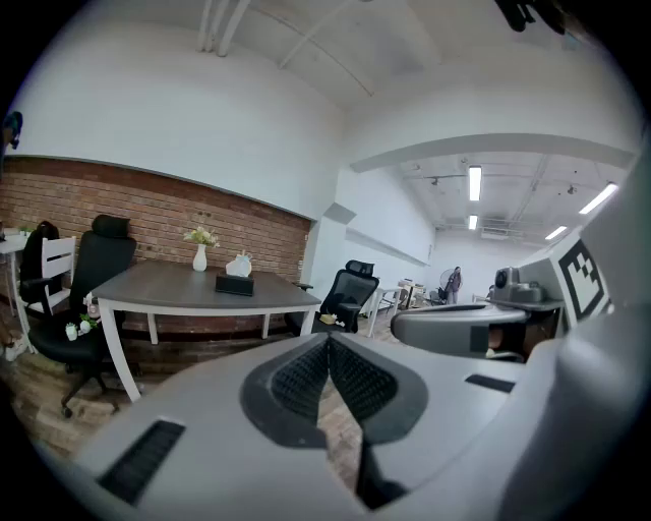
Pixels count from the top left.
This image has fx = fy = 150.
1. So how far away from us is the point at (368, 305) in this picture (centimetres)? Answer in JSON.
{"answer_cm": 307}
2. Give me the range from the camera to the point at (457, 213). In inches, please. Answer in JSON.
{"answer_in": 157}
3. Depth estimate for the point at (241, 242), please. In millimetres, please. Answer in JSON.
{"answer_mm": 1343}
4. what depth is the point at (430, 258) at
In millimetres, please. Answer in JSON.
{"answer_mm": 5301}
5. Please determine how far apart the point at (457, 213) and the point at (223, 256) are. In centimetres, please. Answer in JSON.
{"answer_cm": 605}
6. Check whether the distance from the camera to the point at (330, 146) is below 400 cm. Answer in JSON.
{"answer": true}
